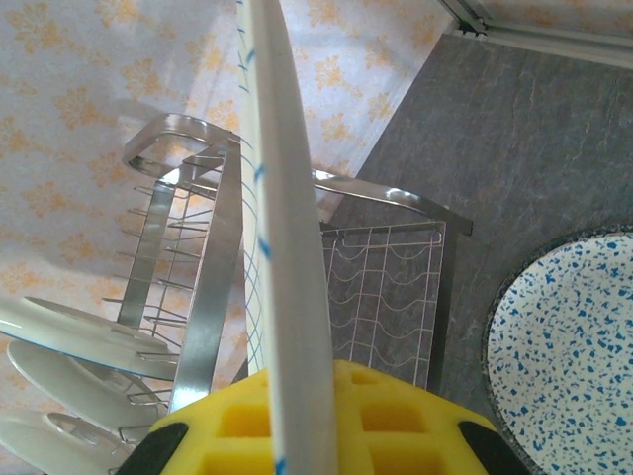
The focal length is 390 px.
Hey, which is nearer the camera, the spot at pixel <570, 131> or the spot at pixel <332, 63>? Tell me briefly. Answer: The spot at pixel <570, 131> sits closer.
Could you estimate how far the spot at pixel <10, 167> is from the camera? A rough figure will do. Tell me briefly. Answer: 20in.
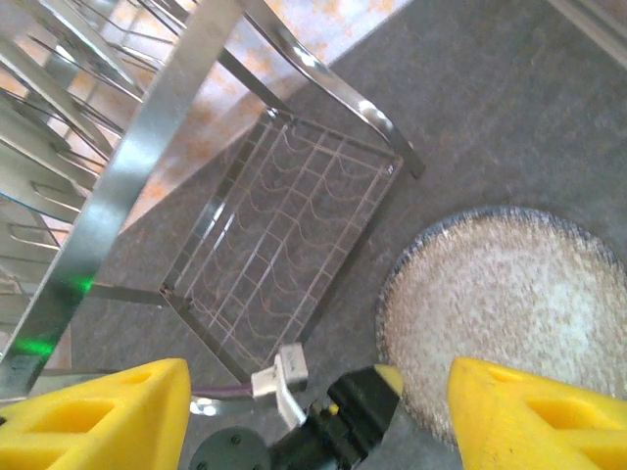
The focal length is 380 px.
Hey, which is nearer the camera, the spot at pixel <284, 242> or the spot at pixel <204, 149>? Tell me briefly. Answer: The spot at pixel <284, 242> sits closer.
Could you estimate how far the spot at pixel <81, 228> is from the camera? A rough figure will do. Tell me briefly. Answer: 10in.
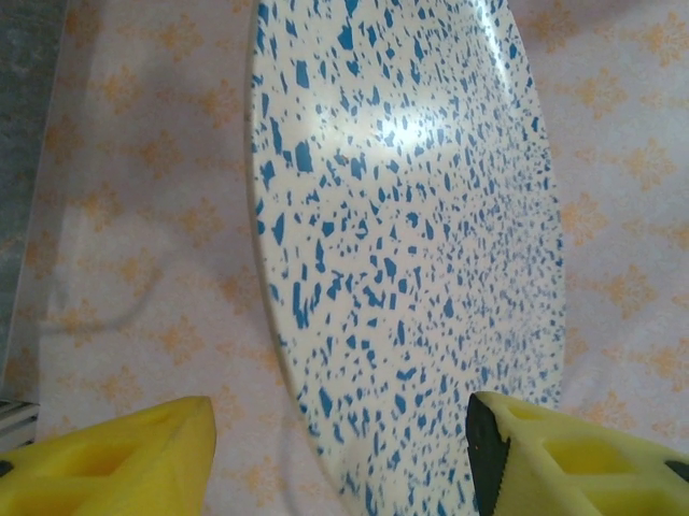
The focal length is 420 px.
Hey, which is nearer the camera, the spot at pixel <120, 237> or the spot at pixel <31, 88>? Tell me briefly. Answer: The spot at pixel <31, 88> sits closer.
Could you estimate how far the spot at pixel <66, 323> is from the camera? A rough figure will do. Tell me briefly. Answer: 20in.
